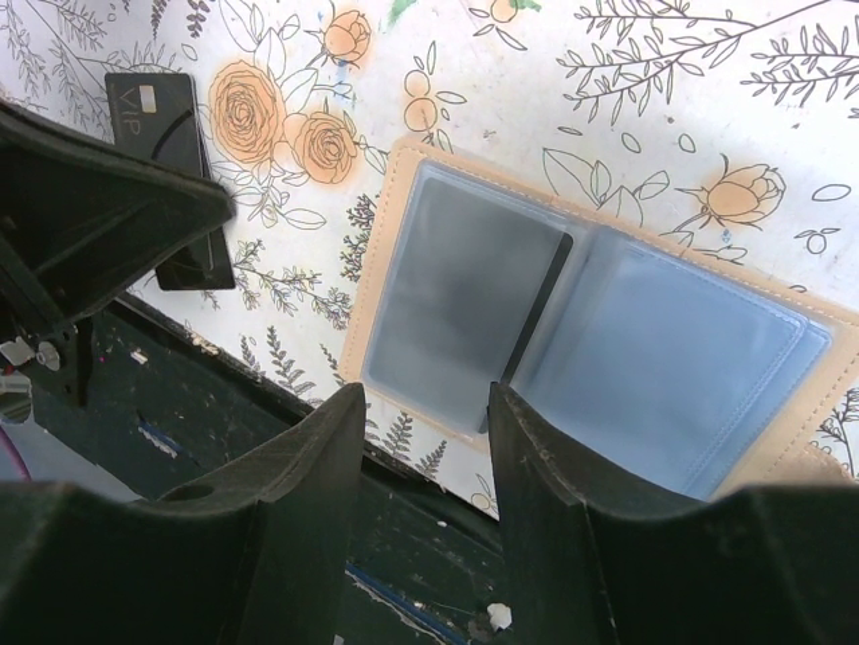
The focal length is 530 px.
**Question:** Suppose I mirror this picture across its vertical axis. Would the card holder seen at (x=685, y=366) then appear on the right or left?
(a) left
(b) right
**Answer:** a

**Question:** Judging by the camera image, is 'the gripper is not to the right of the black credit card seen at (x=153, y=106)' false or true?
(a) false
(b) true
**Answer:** a

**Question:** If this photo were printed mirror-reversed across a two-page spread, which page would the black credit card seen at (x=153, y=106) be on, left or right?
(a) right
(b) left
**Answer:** a

